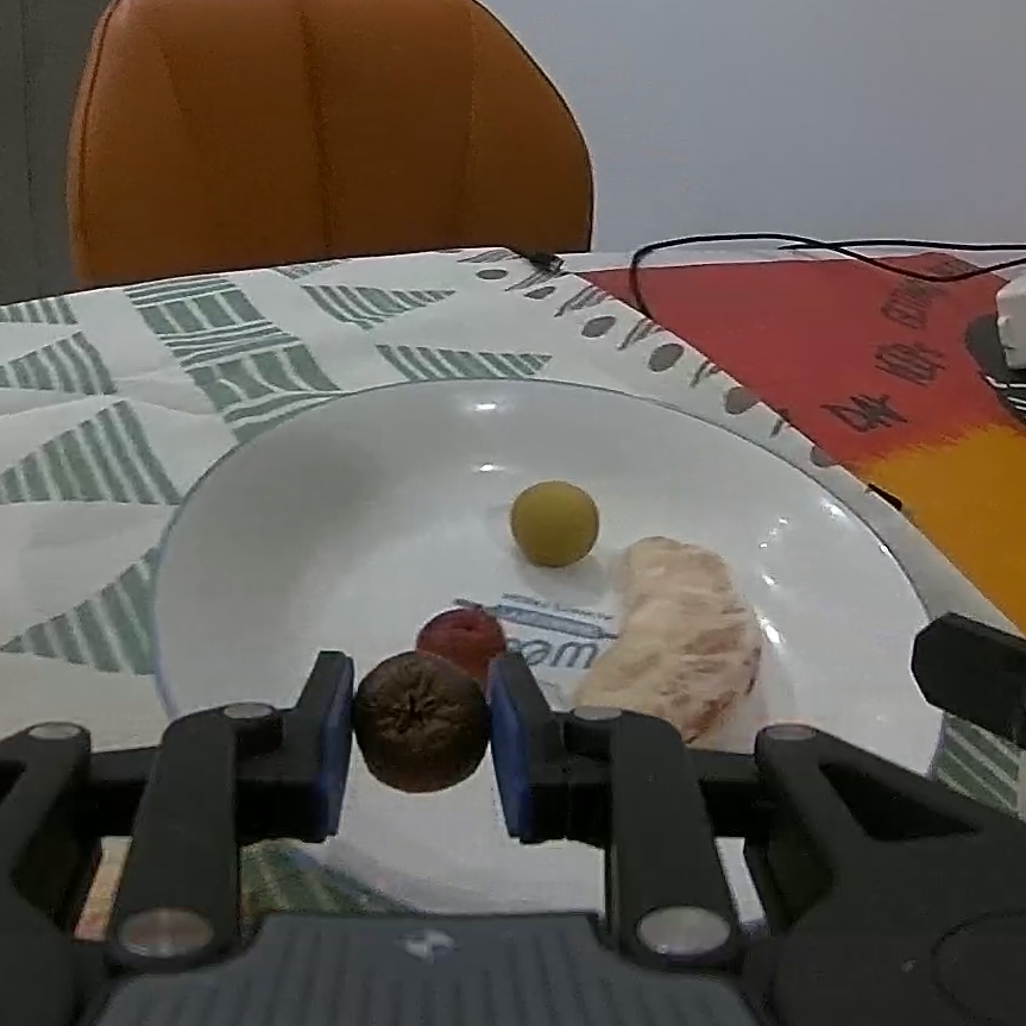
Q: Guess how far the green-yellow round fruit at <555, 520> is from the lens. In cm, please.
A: Approx. 26.5 cm.
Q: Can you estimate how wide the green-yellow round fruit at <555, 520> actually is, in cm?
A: Approx. 2.7 cm.
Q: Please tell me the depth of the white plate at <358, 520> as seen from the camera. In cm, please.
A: Approx. 26.6 cm.
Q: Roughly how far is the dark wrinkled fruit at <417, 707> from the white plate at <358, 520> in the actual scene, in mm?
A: Approx. 142 mm.
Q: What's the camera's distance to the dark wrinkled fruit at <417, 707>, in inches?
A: Approx. 5.0 in.
